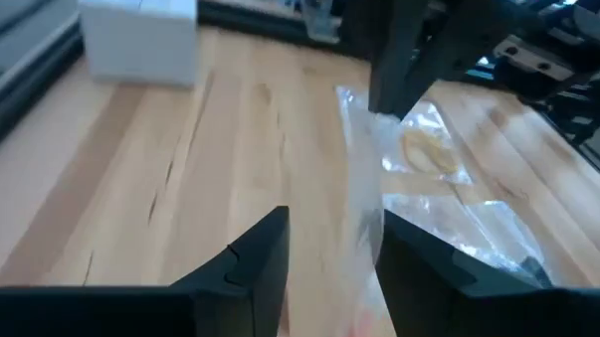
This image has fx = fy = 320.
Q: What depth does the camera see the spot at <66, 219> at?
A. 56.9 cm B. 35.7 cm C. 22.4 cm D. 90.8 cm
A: C. 22.4 cm
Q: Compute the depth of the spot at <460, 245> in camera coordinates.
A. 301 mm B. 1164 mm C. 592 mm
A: A. 301 mm
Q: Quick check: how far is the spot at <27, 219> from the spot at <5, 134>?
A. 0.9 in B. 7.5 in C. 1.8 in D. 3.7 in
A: D. 3.7 in
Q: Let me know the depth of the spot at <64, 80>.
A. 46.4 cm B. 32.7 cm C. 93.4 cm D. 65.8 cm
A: B. 32.7 cm
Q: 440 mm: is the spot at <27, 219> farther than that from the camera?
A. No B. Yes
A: A. No
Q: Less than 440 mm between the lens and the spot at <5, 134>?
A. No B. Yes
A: B. Yes
